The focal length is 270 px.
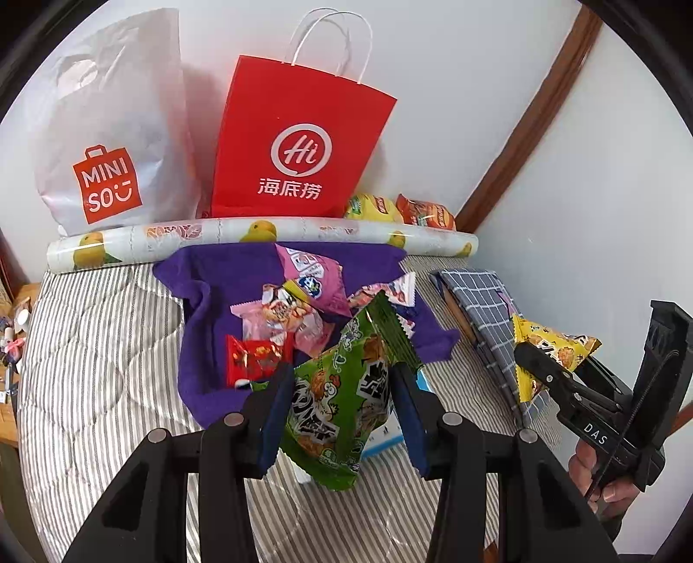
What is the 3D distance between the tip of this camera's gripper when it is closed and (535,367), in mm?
144

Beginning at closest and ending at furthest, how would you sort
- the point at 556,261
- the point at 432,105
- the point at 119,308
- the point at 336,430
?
1. the point at 336,430
2. the point at 119,308
3. the point at 432,105
4. the point at 556,261

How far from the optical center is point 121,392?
0.623 feet

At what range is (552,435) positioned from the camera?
0.361 metres

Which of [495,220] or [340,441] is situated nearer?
[340,441]

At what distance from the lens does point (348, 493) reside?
0.216 m

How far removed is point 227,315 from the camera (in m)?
0.294

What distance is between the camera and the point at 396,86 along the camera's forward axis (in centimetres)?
36.3

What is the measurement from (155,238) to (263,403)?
29.6 centimetres

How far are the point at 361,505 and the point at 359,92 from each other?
484 millimetres

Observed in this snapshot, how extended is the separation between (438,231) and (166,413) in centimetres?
56.7

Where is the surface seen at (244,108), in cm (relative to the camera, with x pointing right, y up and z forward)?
(-11.5, 22.9, 24.0)

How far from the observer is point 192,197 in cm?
32.2

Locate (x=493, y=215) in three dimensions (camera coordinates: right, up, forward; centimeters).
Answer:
(45.2, 25.4, 67.0)

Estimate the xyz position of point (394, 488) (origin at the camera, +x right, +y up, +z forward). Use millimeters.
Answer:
(57, -203, 233)

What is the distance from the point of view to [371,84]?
0.351 metres

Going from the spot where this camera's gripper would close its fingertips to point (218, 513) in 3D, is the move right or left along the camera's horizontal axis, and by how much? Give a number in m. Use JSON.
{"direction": "left", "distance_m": 0.027}

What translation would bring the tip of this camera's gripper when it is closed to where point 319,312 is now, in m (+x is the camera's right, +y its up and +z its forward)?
(-0.026, 0.022, 0.181)

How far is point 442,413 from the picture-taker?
0.079m

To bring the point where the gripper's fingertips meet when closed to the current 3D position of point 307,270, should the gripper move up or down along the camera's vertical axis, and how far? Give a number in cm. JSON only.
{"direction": "up", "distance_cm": 7.0}

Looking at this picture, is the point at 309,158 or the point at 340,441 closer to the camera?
the point at 340,441

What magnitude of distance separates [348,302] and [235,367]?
16.2 cm

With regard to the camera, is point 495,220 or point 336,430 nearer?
point 336,430

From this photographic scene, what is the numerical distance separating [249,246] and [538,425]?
589mm

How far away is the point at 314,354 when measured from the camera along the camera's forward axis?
0.883 ft

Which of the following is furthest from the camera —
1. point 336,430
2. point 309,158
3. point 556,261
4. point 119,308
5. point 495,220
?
point 495,220

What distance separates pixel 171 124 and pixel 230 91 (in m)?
0.078
